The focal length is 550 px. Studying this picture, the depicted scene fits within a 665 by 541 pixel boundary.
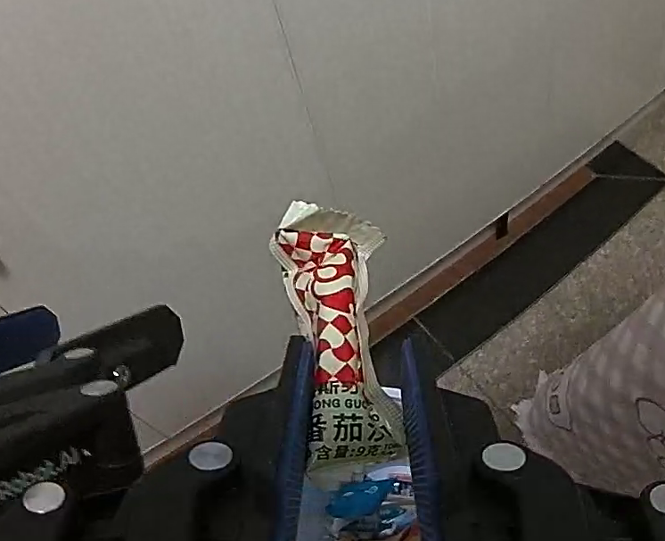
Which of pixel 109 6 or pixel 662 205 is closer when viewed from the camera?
pixel 109 6

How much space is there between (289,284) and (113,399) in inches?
2.13

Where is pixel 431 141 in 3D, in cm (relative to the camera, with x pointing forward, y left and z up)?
(69.0, -12.7, 16.6)

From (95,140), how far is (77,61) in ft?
0.26

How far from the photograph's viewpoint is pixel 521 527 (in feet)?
0.21

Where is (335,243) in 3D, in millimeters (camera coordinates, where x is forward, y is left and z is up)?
(136, -1, 7)

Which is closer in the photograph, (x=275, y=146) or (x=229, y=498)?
(x=229, y=498)

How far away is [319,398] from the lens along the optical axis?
0.390 feet

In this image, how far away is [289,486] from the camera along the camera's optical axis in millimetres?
81

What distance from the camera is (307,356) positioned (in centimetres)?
11.5

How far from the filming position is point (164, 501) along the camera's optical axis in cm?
7.2

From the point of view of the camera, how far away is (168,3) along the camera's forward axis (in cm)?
39.4

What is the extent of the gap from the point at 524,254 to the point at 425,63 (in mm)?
486

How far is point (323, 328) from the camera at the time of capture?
0.12 metres

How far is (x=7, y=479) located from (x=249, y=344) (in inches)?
27.41

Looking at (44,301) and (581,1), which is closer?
(44,301)

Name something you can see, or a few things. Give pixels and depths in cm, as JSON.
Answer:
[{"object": "cabinet", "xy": [354, 40], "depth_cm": 52.1}, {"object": "checked packet", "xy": [332, 308], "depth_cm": 12.7}]

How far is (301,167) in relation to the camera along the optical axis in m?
0.60
